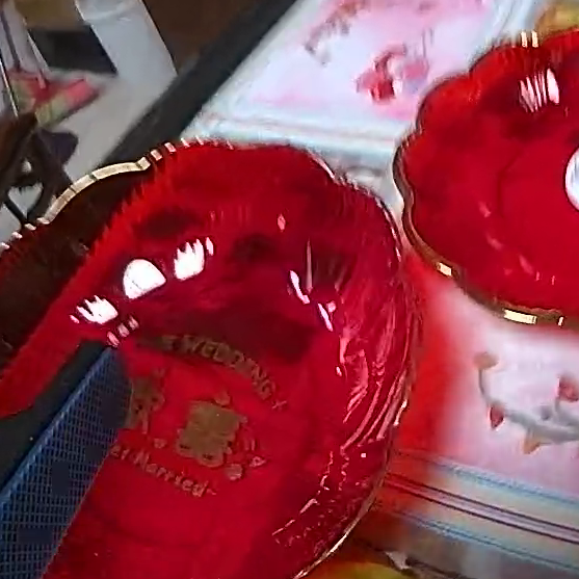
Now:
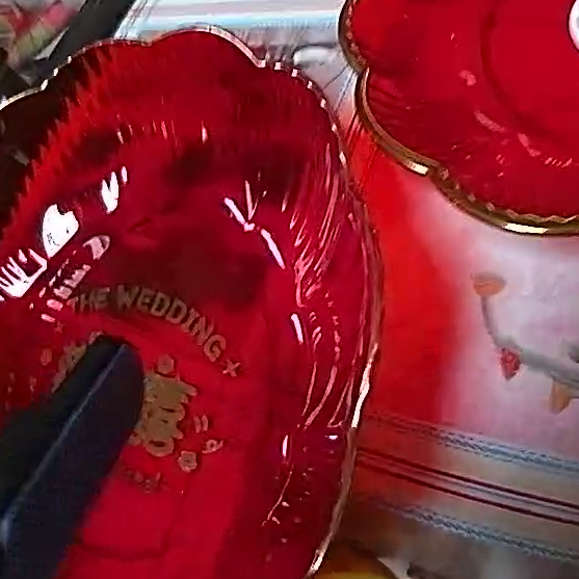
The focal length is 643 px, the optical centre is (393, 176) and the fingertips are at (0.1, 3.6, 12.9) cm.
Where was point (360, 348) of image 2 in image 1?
[393, 397]
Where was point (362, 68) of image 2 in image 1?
[408, 192]
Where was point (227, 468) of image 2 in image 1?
[266, 478]
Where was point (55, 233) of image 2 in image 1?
[142, 285]
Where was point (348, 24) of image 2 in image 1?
[401, 160]
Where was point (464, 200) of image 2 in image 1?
[475, 294]
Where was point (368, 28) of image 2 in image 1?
[414, 164]
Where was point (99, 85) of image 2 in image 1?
[174, 172]
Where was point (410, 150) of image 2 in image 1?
[439, 255]
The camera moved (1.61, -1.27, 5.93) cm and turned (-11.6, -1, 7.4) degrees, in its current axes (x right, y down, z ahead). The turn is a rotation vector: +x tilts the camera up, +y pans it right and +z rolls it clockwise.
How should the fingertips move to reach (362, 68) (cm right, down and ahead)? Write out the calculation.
Match in image 1: (408, 192)
Lens distortion: small
Without the rotation = (408, 192) rotated by (11.6, 1, -7.4) degrees = (413, 58)
Shift in x = 413 - 362 = 51 px
Pixels from centre = 413 - 393 = 20 px
Depth = (focal length * move right - pixels from centre * move ahead) / shift = (643 * 1.61 - 20 * 5.93) / 51 = (1035.23 - 118.6) / 51 = 916.63 / 51 = 18.0 cm
Right of the camera = (x - centre x) * depth / focal length = (362 - 393) * 18.0 / 643 = -0.9 cm
Down from the camera = (y - centre y) * depth / focal length = (68 - 176) * 18.0 / 643 = -3.0 cm
From the fingertips = (right, down, depth) - fingertips = (-0.9, -3.0, 18.0) - (0.1, 3.6, 12.9) = (-1.0, -6.6, 5.1) cm
Between the fingers? no
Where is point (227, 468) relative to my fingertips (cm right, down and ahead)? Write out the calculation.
Match in image 1: (266, 478)
Lens distortion: large, but it has little effect on this depth
Without the rotation = (266, 478) rotated by (11.6, 1, -7.4) degrees = (315, 343)
Shift in y = 343 - 468 = -125 px
Pixels from centre = 343 - 176 = 167 px
Depth = (focal length * move down - pixels from centre * move ahead) / shift = (643 * (-1.27) - 167 * 5.93) / (-125) = (-816.61 - 990.31) / (-125) = -1806.92 / (-125) = 14.5 cm
Right of the camera: about -4.2 cm
Down from the camera: about 7.3 cm
From the fingertips = (right, down, depth) - fingertips = (-4.2, 7.3, 14.5) - (0.1, 3.6, 12.9) = (-4.3, 3.7, 1.6) cm
Between the fingers? no
